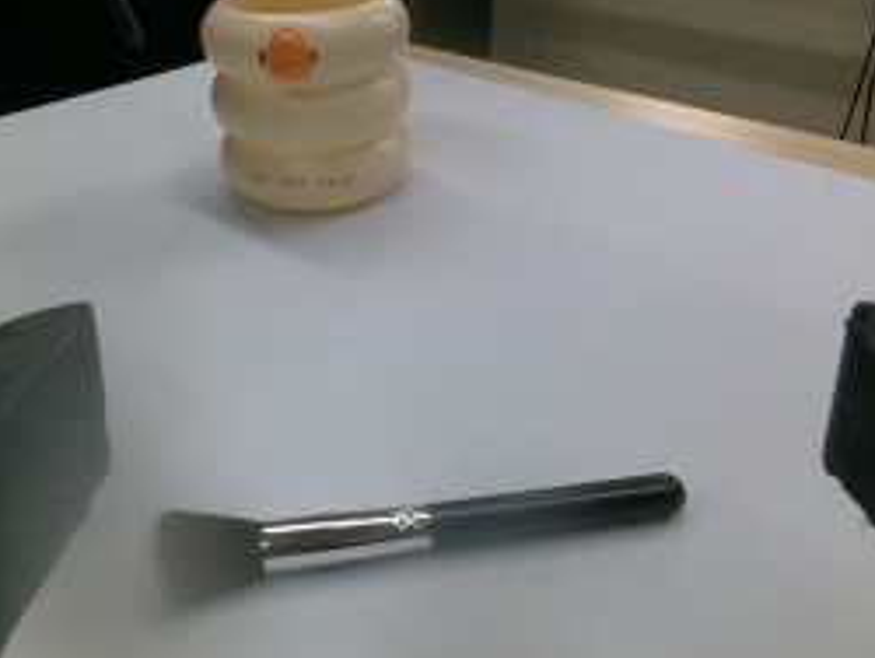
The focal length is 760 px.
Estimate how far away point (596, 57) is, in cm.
161.1
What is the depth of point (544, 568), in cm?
20.1
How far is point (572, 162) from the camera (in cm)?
42.3
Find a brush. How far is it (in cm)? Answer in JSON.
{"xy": [428, 530], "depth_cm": 20.3}
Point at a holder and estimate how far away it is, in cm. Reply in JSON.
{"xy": [313, 92], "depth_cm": 34.8}
